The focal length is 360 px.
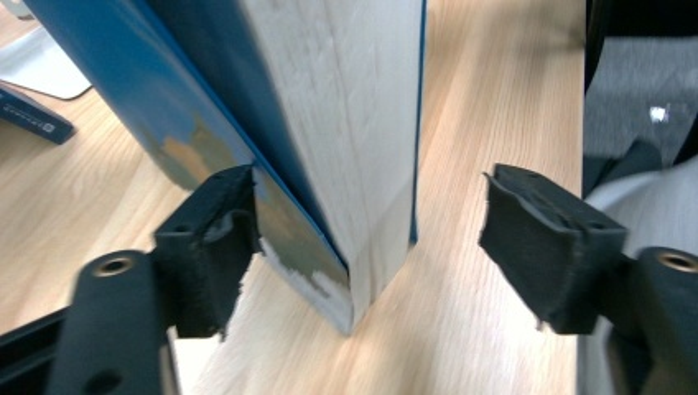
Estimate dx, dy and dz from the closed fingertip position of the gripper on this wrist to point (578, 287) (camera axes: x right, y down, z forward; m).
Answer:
(0.035, 0.015, -0.042)

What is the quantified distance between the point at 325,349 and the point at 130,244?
0.396 ft

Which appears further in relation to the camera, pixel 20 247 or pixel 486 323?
pixel 20 247

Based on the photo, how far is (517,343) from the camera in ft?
0.49

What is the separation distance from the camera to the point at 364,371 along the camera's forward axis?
14.7cm

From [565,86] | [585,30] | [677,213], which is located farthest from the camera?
[585,30]

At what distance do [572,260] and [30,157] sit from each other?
31.3 centimetres

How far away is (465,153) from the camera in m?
0.21

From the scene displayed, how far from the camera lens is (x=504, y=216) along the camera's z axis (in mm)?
85

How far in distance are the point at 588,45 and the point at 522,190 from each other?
0.25m

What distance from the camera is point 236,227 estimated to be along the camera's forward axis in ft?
0.27

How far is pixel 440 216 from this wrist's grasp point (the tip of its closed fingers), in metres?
0.08

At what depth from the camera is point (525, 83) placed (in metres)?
0.24

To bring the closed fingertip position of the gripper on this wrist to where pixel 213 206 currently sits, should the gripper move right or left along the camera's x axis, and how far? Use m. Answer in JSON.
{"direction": "left", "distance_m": 0.040}

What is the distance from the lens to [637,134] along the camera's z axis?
979 mm

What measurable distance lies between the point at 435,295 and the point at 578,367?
0.06m

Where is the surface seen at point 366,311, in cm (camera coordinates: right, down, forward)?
(0.8, 5.1, 16.0)

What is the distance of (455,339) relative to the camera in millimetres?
151

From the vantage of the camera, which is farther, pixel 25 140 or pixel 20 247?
pixel 25 140

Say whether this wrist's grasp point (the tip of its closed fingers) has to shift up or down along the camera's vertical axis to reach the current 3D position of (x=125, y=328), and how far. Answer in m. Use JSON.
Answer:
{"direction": "down", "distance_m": 0.018}

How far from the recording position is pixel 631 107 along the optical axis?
103.3 cm

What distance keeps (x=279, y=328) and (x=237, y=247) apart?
0.09 metres

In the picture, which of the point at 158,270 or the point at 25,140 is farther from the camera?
the point at 25,140

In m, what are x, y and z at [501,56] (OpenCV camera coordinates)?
(0.111, -0.103, 0.260)

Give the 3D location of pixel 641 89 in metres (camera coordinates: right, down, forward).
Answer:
(0.883, -0.327, 1.071)

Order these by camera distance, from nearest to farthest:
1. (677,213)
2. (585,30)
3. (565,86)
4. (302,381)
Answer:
(302,381)
(677,213)
(565,86)
(585,30)

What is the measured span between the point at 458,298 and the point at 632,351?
0.10m
